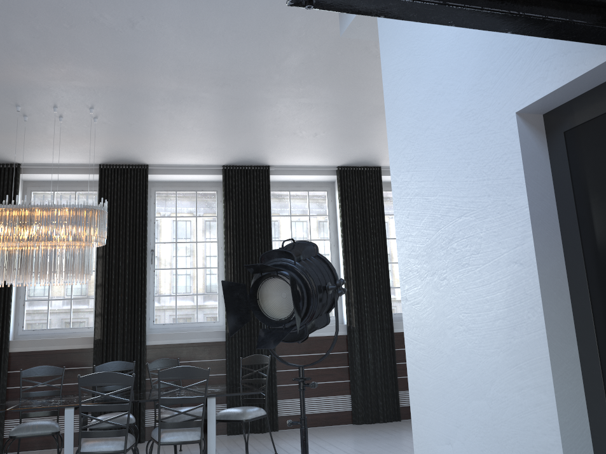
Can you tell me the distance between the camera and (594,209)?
1758 millimetres

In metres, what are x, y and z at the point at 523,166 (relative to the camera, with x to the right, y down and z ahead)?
(0.74, -0.20, 1.90)

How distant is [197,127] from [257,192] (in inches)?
64.5

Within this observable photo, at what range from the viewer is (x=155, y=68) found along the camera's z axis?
14.7 ft

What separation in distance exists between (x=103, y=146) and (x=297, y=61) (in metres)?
2.90

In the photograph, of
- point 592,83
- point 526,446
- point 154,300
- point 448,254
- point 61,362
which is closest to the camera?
point 592,83

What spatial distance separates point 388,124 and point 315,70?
198cm

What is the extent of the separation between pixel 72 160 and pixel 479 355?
19.5 ft

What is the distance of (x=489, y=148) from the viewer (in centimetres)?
207

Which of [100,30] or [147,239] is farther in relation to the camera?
[147,239]

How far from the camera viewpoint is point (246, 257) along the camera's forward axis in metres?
7.17

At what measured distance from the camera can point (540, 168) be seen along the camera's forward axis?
6.28 feet

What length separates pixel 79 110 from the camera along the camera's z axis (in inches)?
207

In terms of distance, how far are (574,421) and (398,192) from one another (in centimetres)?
131

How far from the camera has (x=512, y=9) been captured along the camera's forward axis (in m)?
1.34

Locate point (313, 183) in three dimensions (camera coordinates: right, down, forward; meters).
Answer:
(0.15, -0.62, 7.94)

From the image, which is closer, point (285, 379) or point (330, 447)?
point (330, 447)

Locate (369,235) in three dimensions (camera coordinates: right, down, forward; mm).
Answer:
(886, 107, 7498)

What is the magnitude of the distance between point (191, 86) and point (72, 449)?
123 inches

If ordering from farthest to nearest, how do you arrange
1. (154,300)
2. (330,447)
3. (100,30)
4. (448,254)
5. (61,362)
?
(154,300) > (61,362) > (330,447) > (100,30) > (448,254)

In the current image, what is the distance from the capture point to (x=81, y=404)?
4.52 meters

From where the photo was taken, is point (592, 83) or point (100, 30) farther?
point (100, 30)

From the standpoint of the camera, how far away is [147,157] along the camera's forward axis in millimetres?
6816
